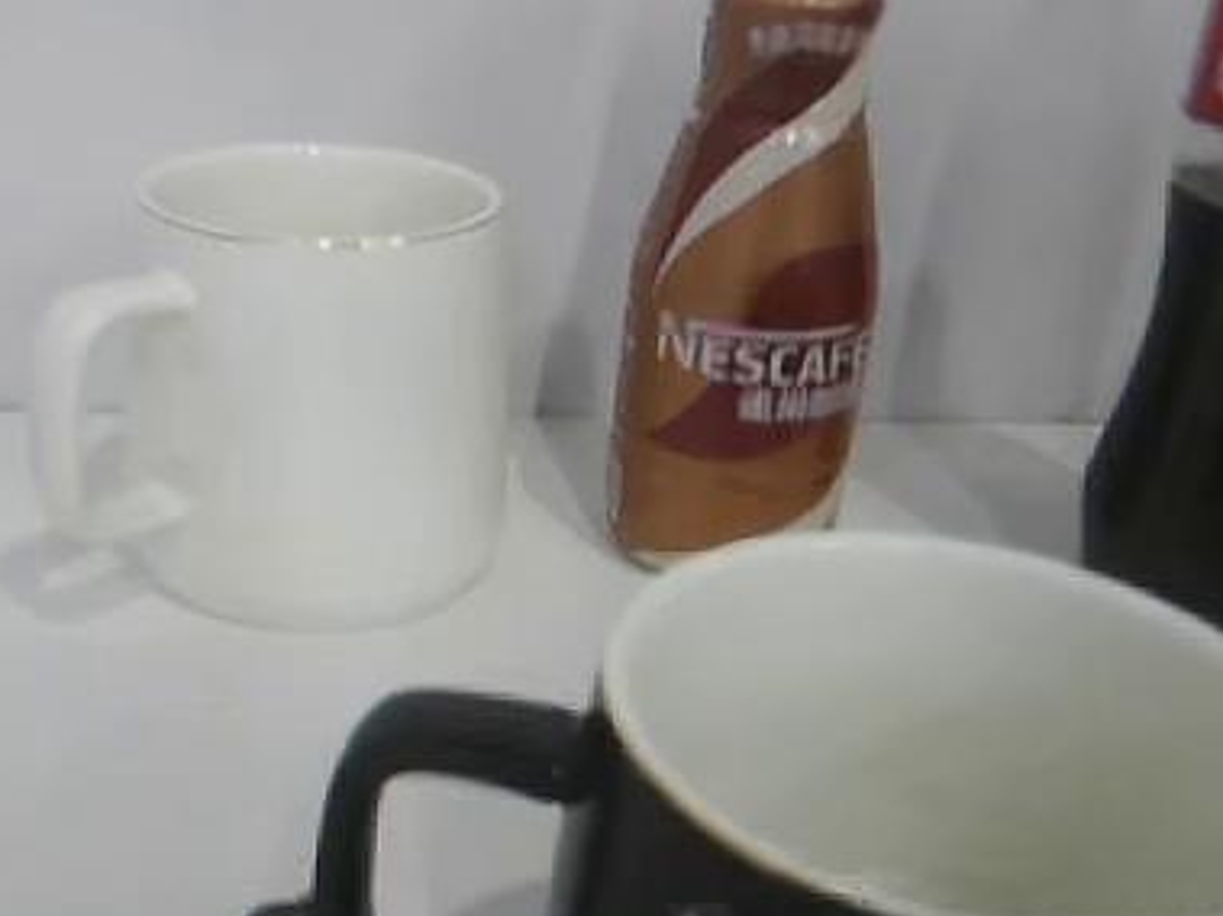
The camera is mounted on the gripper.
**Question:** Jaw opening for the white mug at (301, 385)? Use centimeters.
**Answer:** 10.6cm

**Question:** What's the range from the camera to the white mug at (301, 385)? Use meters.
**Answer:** 0.327m

